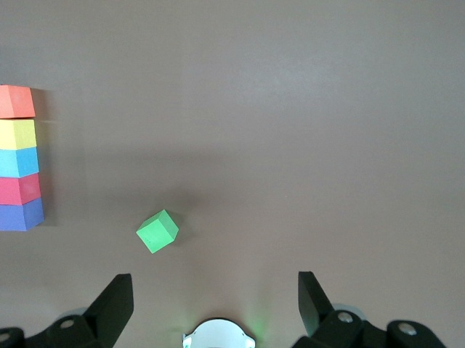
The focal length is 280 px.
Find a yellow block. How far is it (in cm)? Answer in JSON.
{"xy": [17, 132], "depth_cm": 57.2}
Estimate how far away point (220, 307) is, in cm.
72.0
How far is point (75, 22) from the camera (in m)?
0.57
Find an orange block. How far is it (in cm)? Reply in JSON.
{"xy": [17, 105], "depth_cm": 56.0}
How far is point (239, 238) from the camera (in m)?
0.68
